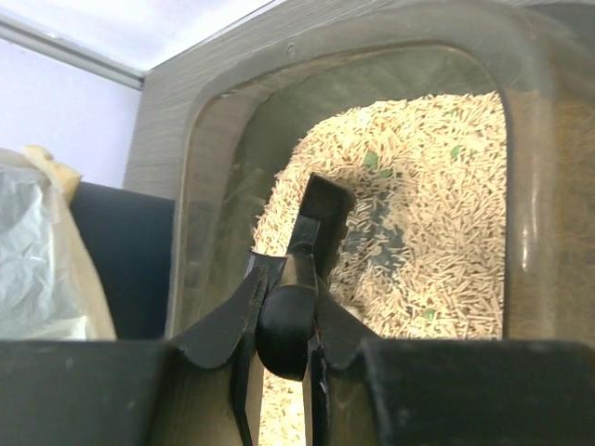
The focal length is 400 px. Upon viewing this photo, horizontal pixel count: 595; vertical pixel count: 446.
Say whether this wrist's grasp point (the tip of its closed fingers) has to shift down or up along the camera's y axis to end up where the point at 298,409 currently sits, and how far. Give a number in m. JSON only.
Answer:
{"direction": "down", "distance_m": 0.105}

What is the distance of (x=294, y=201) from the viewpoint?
0.299 m

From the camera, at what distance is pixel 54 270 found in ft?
0.813

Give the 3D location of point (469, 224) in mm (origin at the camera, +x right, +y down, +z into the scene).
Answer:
(85, 1, 200)

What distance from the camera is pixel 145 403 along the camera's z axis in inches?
1.36

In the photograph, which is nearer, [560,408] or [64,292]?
[560,408]

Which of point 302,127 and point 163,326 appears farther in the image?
point 163,326

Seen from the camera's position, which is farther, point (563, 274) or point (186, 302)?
point (186, 302)

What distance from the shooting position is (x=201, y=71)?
525 millimetres

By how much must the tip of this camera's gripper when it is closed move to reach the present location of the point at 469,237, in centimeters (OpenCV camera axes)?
(9.0, -1.3, 4.9)

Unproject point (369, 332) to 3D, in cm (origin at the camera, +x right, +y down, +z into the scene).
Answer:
(1.6, 2.4, 8.8)

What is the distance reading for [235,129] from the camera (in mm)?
280

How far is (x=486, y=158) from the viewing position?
19.7 centimetres

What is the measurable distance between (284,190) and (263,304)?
20.8cm

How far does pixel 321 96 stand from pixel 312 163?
0.051 meters

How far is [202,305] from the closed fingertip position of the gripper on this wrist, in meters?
0.153

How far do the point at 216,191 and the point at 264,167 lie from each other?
0.152ft

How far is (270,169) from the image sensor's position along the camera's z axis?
0.311 m

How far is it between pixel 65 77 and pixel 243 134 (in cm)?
58.7

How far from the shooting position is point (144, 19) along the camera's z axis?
0.544 meters

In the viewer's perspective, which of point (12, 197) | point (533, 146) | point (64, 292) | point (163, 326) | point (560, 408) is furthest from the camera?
point (163, 326)

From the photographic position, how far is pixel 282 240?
0.982 feet

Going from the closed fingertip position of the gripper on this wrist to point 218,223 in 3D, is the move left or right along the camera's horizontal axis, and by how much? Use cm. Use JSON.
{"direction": "left", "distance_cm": 5.1}

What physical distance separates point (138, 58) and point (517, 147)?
2.372 feet

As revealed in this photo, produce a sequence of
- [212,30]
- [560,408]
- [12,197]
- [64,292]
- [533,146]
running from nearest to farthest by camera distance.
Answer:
[560,408] → [533,146] → [64,292] → [12,197] → [212,30]

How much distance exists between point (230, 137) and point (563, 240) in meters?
0.221

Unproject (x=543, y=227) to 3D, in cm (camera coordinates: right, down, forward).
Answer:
(5.9, 0.1, 9.7)
